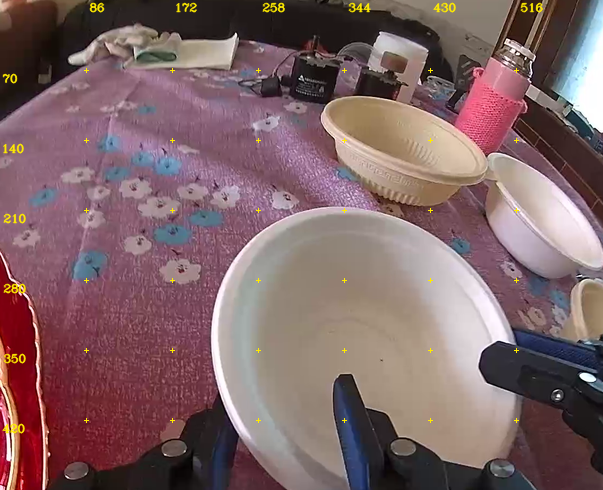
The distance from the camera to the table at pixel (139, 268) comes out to 166 mm.
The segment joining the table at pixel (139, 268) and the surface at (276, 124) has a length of 193 mm.
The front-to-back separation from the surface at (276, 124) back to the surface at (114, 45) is 136 mm.
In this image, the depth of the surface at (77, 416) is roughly 103 mm.
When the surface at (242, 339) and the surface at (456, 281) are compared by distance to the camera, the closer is the surface at (242, 339).
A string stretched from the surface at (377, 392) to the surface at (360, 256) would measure 64 mm.
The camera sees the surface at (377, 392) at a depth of 139 mm.
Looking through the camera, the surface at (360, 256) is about 154 mm away.
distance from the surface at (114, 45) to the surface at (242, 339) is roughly 591 mm
